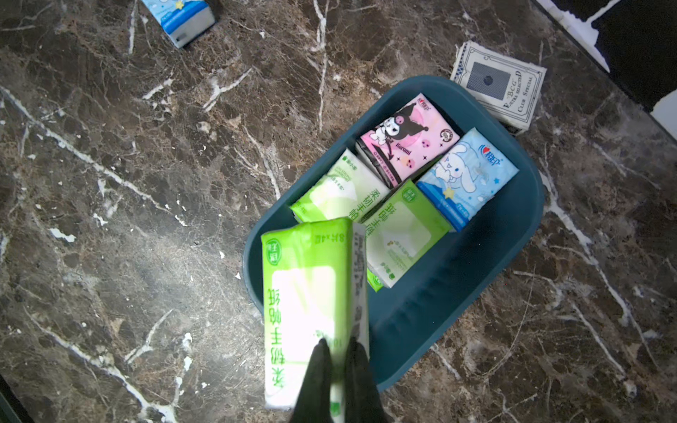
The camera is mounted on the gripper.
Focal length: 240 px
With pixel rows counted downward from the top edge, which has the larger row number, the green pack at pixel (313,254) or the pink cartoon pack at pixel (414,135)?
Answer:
the green pack
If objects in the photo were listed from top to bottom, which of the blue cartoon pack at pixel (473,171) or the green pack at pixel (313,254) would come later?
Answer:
the green pack
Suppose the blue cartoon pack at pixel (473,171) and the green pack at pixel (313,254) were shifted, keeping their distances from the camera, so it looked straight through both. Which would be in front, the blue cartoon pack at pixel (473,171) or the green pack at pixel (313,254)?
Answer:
the green pack
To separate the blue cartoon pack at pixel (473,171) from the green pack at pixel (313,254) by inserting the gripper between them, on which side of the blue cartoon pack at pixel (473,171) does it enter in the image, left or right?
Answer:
left
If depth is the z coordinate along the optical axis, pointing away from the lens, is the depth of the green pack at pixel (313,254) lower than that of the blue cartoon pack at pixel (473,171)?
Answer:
yes
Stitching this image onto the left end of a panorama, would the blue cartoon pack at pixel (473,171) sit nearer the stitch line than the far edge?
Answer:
yes
